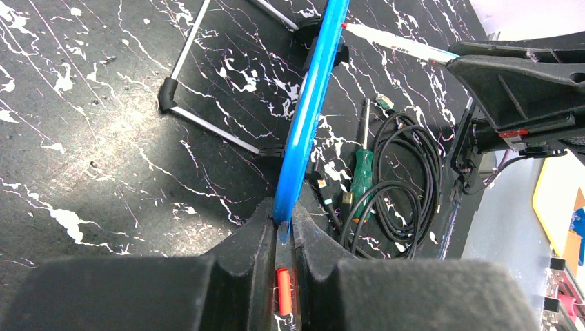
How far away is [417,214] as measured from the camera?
0.401 m

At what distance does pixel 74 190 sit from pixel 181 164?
3.04 inches

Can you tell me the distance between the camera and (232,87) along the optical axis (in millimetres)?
284

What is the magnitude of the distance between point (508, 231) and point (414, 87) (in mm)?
395

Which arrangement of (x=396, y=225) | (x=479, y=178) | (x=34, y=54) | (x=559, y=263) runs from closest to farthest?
(x=34, y=54)
(x=396, y=225)
(x=479, y=178)
(x=559, y=263)

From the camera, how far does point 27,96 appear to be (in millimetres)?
198

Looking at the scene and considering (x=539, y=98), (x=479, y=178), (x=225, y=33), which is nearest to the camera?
(x=539, y=98)

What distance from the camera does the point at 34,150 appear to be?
198 mm

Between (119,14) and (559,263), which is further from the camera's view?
(559,263)

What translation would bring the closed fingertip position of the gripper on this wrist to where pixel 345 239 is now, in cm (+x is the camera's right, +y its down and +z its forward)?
(6.6, 6.0, 17.7)

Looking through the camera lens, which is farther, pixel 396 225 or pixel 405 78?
pixel 405 78

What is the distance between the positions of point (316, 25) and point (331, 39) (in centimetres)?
24.8

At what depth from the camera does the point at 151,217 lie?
235 mm

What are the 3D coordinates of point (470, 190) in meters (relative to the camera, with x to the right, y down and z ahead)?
(0.327, 0.039, 0.527)

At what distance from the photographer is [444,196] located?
1.581 ft

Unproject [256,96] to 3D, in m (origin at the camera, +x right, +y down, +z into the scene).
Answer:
(-0.030, -0.072, 0.298)

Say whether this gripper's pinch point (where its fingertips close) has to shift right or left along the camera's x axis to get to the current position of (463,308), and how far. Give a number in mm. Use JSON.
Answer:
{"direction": "right", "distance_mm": 21}

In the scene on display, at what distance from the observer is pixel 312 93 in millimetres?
93

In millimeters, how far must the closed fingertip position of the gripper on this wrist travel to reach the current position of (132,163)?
145

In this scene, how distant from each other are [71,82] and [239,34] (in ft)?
0.501

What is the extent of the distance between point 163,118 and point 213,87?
55 mm

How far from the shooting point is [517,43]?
22.0cm

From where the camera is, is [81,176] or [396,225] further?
[396,225]

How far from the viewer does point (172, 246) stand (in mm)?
242

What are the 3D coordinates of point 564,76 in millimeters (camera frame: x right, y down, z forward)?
(192, -64, 204)

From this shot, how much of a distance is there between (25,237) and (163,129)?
11.6cm

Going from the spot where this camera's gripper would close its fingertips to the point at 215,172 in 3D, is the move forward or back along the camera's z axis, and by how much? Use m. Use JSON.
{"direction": "forward", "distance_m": 0.119}
